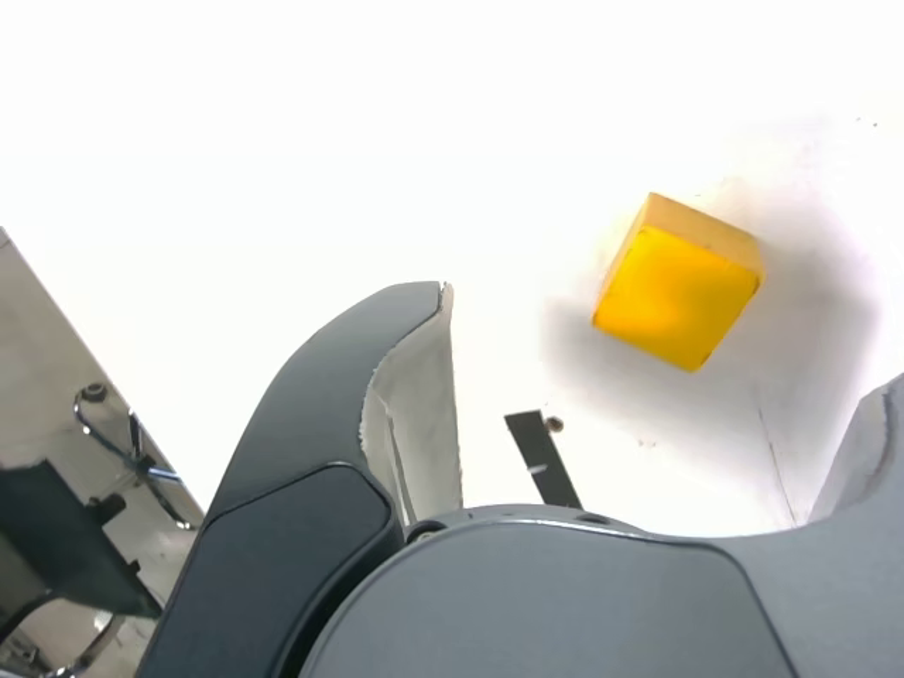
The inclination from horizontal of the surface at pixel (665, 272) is 1 deg.
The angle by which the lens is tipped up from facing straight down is 36 deg.
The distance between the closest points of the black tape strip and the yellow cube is 8.4 cm.
